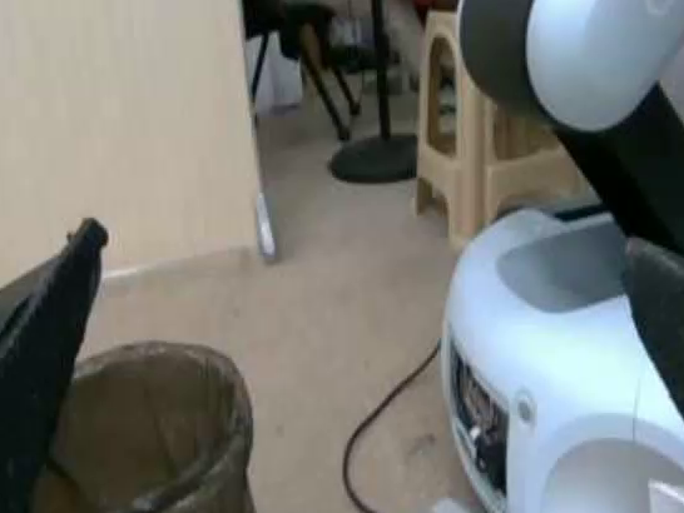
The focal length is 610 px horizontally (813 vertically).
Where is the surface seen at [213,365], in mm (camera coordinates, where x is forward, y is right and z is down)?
(594, -126, 81)

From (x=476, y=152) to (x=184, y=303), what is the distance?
2.343 feet

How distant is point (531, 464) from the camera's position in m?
0.618

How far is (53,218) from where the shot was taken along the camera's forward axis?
4.898 feet

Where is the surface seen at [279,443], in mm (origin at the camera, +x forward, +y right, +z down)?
(942, -97, 218)

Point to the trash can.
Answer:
(142, 493)

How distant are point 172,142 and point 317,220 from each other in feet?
1.436

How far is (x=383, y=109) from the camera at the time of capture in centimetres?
205.7

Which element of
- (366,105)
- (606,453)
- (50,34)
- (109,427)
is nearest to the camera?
(606,453)

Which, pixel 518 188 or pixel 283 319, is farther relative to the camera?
pixel 518 188

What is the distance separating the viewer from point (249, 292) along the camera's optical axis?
1.394 meters

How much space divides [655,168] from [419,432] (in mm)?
446

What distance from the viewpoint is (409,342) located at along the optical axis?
1.141 metres

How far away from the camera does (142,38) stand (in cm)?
145.0

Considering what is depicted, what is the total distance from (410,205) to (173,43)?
0.714 m

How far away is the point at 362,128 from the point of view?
2.468 metres

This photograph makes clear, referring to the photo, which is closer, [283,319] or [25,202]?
[283,319]

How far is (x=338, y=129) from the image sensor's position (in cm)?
242.8
